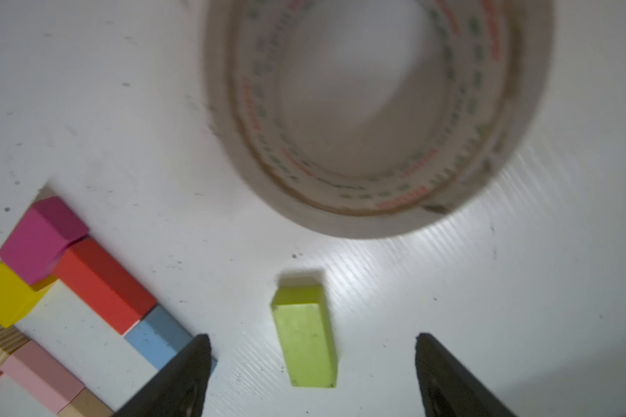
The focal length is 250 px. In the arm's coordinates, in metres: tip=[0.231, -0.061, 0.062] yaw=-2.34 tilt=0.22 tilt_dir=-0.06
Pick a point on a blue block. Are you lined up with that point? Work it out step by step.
Blue block: at (157, 337)
Spot straight below the gripper: (324, 270)
Offset right in the picture ~ -0.111 m
Offset up in the picture ~ -0.052 m
Picture right, in the arm's axes = (cos(yaw), sin(yaw)) = (cos(-2.34), sin(-2.34)) = (-0.696, -0.718)
Picture up, in the arm's axes = (-sin(yaw), cos(yaw)) = (0.718, -0.696)
Move = offset right * picture right + offset up * picture up = -0.111 * (-0.696, -0.718) + (-0.052) * (0.718, -0.696) = (0.040, 0.116) m
Target = tip + move = (0.231, -0.061) + (0.040, 0.116) = (0.271, 0.055) m
Distance to move = sqrt(0.040**2 + 0.116**2) = 0.123 m
Lined up (within 0.02 m)? 0.123 >= 0.02, so no
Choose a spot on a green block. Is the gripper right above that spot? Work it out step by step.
Green block: at (300, 312)
Spot straight below the gripper: (324, 270)
Offset right in the picture ~ -0.012 m
Offset up in the picture ~ -0.017 m
Picture right, in the arm's axes = (cos(yaw), sin(yaw)) = (cos(-2.34), sin(-2.34)) = (-0.696, -0.718)
Picture up, in the arm's axes = (-sin(yaw), cos(yaw)) = (0.718, -0.696)
Move = offset right * picture right + offset up * picture up = -0.012 * (-0.696, -0.718) + (-0.017) * (0.718, -0.696) = (-0.004, 0.020) m
Target = tip + move = (0.231, -0.061) + (-0.004, 0.020) = (0.227, -0.041) m
Distance to move = sqrt((-0.004)**2 + 0.020**2) = 0.02040 m
Lined up (within 0.02 m)? 0.02040 >= 0.02, so no
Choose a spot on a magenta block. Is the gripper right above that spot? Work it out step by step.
Magenta block: at (49, 228)
Spot straight below the gripper: (324, 270)
Offset right in the picture ~ -0.171 m
Offset up in the picture ~ 0.020 m
Picture right, in the arm's axes = (cos(yaw), sin(yaw)) = (cos(-2.34), sin(-2.34)) = (-0.696, -0.718)
Picture up, in the arm's axes = (-sin(yaw), cos(yaw)) = (0.718, -0.696)
Move = offset right * picture right + offset up * picture up = -0.171 * (-0.696, -0.718) + 0.020 * (0.718, -0.696) = (0.133, 0.109) m
Target = tip + move = (0.231, -0.061) + (0.133, 0.109) = (0.364, 0.048) m
Distance to move = sqrt(0.133**2 + 0.109**2) = 0.172 m
Lined up (within 0.02 m)? 0.172 >= 0.02, so no
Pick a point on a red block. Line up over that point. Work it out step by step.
Red block: at (88, 269)
Spot straight below the gripper: (324, 270)
Offset right in the picture ~ -0.151 m
Offset up in the picture ~ -0.007 m
Picture right, in the arm's axes = (cos(yaw), sin(yaw)) = (cos(-2.34), sin(-2.34)) = (-0.696, -0.718)
Picture up, in the arm's axes = (-sin(yaw), cos(yaw)) = (0.718, -0.696)
Move = offset right * picture right + offset up * picture up = -0.151 * (-0.696, -0.718) + (-0.007) * (0.718, -0.696) = (0.100, 0.113) m
Target = tip + move = (0.231, -0.061) + (0.100, 0.113) = (0.331, 0.052) m
Distance to move = sqrt(0.100**2 + 0.113**2) = 0.151 m
Lined up to begin with (within 0.02 m)? 0.151 >= 0.02, so no
